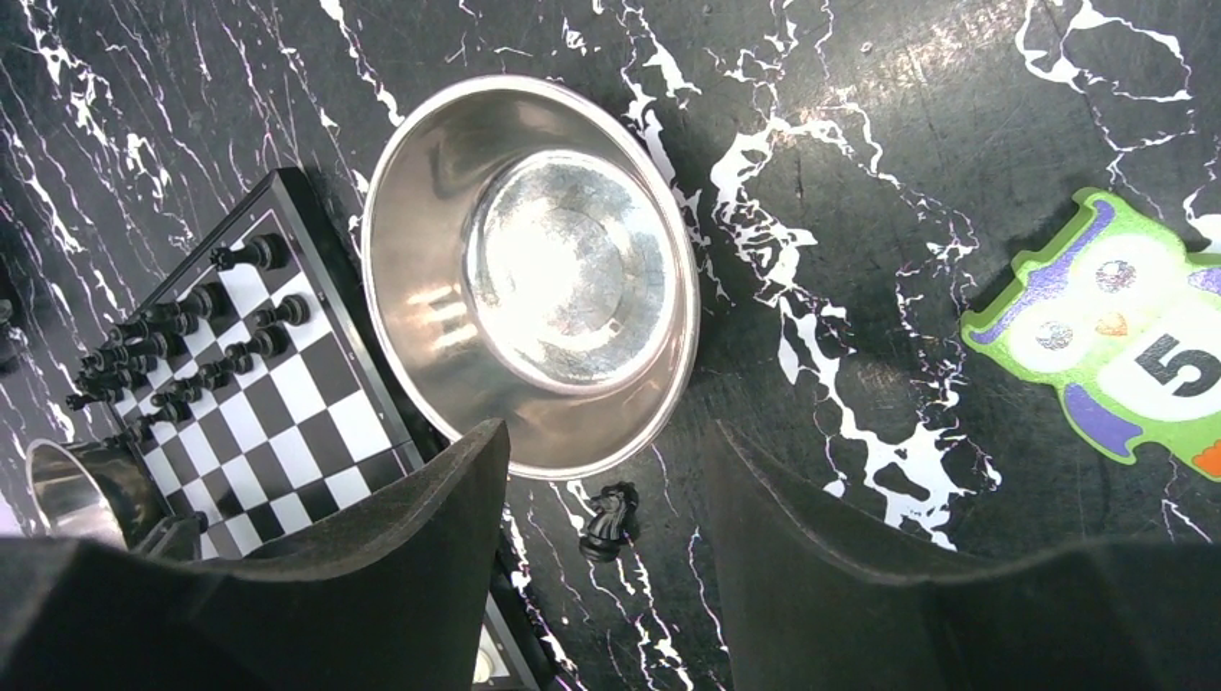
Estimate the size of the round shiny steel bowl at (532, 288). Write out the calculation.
Actual span ~ 13.5 cm
Edge pixels: (476, 80), (584, 475)
Span in pixels = sqrt((584 - 476)**2 + (475 - 80)**2) = 409 px
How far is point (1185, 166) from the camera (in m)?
0.153
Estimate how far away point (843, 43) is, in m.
0.180
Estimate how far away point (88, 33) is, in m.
0.352
